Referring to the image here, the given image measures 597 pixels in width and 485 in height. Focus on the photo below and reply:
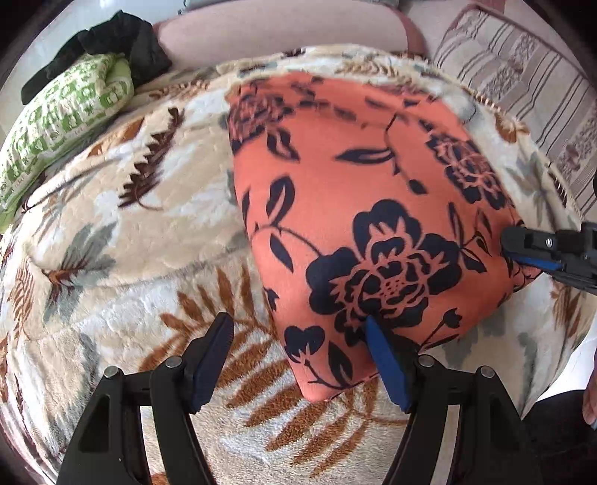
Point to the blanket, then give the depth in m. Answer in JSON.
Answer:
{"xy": [123, 261], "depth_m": 0.163}

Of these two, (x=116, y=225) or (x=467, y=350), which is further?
(x=116, y=225)

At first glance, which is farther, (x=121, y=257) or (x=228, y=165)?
(x=228, y=165)

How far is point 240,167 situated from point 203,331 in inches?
4.31

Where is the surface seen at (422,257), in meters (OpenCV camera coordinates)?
(0.060, 0.000, 0.098)

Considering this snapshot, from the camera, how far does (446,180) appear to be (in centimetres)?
11.4

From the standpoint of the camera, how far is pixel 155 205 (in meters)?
0.192

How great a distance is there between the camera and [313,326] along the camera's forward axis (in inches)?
3.96

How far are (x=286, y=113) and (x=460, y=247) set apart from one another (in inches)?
5.52

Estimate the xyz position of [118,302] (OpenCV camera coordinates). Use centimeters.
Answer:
(-14.9, 3.8, 14.4)

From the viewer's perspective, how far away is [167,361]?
0.070m

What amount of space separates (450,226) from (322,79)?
0.577 feet

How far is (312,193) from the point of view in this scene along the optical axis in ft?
0.350

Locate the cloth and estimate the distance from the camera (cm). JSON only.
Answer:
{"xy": [358, 209], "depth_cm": 10.1}

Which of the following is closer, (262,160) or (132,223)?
(262,160)

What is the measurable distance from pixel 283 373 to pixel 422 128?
7.54 inches

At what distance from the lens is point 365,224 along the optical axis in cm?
9.9

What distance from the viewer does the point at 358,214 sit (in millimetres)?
101

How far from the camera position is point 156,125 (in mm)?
259
